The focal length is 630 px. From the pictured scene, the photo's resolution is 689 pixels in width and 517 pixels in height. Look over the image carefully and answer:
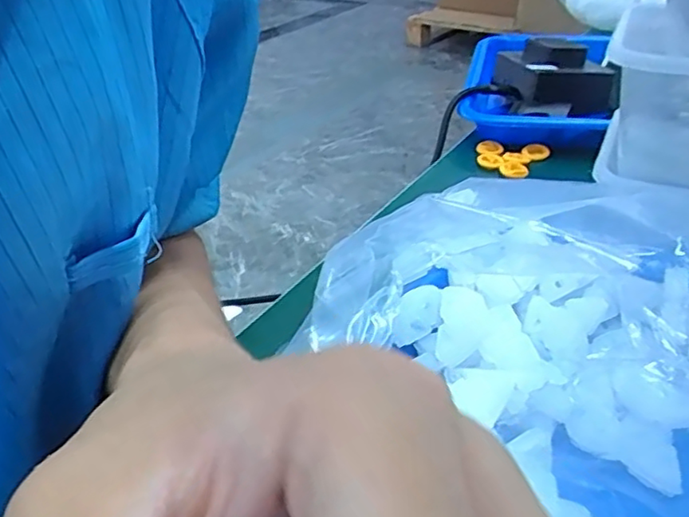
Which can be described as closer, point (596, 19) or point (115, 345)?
point (115, 345)

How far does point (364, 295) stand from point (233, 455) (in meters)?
0.14

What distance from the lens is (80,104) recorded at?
0.17 meters

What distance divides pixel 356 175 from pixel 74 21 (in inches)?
69.54

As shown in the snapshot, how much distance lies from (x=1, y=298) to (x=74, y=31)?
7.5 centimetres

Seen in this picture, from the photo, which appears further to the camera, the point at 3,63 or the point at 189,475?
the point at 3,63

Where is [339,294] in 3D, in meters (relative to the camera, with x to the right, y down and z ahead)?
(-0.002, 0.014, 0.246)

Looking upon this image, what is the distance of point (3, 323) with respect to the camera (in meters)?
0.18

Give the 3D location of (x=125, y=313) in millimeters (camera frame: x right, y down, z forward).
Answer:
(-76, 19, 219)

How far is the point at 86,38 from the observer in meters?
0.17

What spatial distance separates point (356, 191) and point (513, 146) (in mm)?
1361

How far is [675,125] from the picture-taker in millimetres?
278

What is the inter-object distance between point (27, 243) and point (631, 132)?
253mm

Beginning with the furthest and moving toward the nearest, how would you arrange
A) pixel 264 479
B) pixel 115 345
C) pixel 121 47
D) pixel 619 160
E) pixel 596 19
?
pixel 596 19, pixel 619 160, pixel 115 345, pixel 121 47, pixel 264 479

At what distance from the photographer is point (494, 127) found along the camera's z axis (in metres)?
0.47

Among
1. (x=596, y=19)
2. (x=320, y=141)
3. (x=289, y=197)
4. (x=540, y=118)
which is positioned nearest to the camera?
(x=540, y=118)

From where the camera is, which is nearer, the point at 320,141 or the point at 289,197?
the point at 289,197

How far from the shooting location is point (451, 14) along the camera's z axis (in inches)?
105.06

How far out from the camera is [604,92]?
0.54m

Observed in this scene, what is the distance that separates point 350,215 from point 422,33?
53.33 inches

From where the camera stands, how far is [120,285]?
8.40 inches

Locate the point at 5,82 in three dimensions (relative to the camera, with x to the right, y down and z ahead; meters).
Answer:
(-0.085, -0.044, 0.159)

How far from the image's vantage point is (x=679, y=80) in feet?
0.86
